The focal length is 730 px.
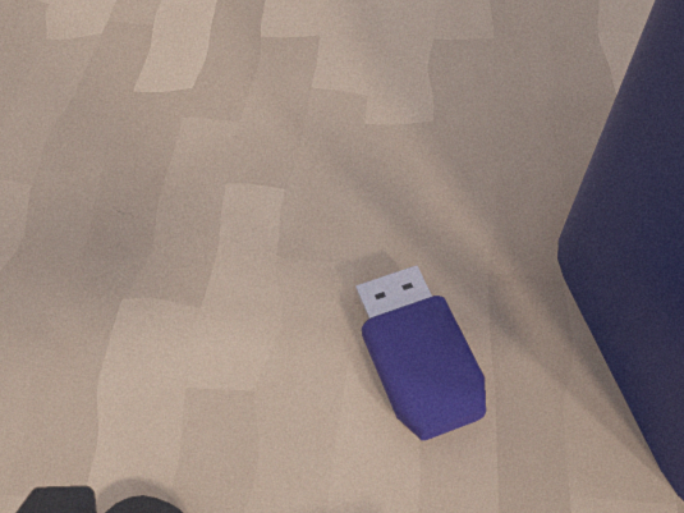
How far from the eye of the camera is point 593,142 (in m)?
0.182

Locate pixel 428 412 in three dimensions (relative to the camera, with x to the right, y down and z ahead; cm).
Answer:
(1.6, 2.9, 13.9)

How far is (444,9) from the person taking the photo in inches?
8.24

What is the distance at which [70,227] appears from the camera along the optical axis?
0.568 ft

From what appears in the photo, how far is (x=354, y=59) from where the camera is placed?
0.200 metres

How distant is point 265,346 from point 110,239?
47 mm

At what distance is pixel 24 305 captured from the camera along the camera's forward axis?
0.533 ft

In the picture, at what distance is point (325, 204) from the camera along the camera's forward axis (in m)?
0.175

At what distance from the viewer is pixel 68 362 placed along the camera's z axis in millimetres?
155

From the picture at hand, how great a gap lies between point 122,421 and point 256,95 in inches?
3.59

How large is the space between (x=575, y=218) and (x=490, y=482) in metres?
0.055

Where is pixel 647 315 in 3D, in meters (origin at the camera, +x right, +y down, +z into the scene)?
(0.054, 0.010, 0.130)

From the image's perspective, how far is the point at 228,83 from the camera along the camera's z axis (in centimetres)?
19.6
